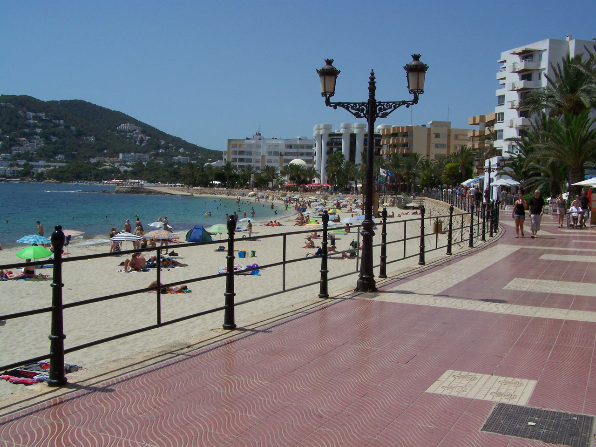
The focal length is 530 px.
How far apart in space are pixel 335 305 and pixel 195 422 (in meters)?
4.31

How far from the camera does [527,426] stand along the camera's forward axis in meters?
3.93

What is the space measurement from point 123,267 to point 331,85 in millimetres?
14059

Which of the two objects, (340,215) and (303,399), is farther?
(340,215)

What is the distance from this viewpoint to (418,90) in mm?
9023

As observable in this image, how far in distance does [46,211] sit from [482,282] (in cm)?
8030

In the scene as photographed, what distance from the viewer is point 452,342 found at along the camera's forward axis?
20.1 ft

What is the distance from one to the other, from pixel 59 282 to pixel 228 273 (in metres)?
2.20

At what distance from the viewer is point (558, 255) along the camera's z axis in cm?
1436

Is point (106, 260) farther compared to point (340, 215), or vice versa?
point (340, 215)

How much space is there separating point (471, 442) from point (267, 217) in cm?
6129

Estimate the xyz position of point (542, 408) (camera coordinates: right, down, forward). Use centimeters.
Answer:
(196, 148, 426)

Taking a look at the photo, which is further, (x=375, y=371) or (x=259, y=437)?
(x=375, y=371)

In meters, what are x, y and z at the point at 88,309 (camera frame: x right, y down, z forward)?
(-5.40, 2.22, 13.75)

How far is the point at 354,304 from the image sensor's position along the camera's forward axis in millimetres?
8141

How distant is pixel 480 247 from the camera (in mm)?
16531

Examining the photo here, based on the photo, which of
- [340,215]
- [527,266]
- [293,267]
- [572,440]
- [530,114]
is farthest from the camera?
[340,215]

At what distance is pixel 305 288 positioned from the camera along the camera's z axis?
49.1ft

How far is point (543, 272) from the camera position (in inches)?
454

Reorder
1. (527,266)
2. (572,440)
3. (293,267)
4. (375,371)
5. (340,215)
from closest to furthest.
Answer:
(572,440) < (375,371) < (527,266) < (293,267) < (340,215)

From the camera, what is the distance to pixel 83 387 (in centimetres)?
459

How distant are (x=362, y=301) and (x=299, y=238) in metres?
25.4

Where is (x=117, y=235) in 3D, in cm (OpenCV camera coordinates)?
(-787, 54, 2320)
